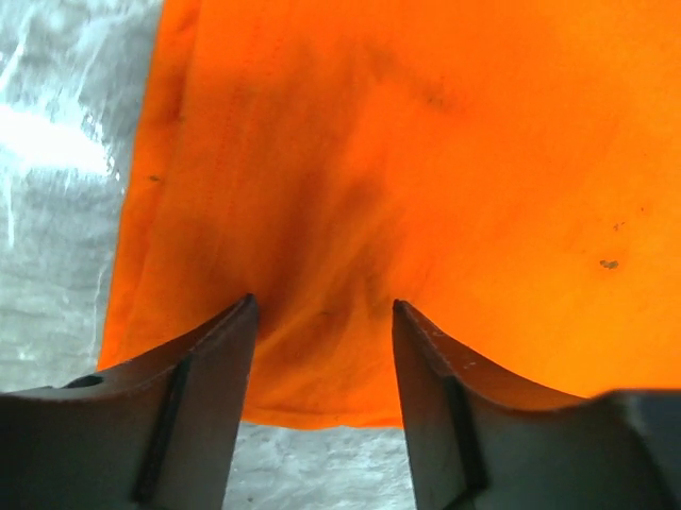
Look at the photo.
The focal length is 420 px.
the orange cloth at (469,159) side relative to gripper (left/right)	right
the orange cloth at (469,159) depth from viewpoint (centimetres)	14.8
